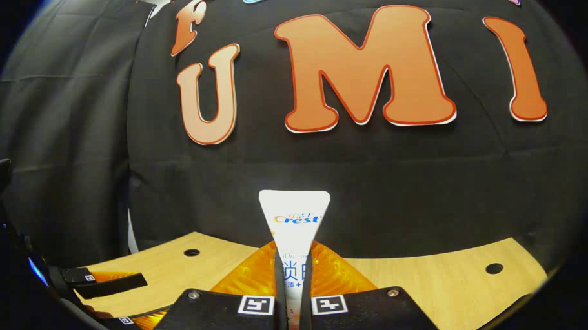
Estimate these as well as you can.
| pixel column 407, row 185 distance to camera | 0.353 m |
| camera range gap pixel column 228, row 11 over pixel column 265, row 257 | 0.311 m |
| pixel column 174, row 106 z-depth | 0.597 m |
| depth reading for pixel column 224, row 80 | 0.458 m |
| pixel column 318, row 86 depth value | 0.362 m |
| pixel column 265, row 99 z distance from camera | 0.421 m |
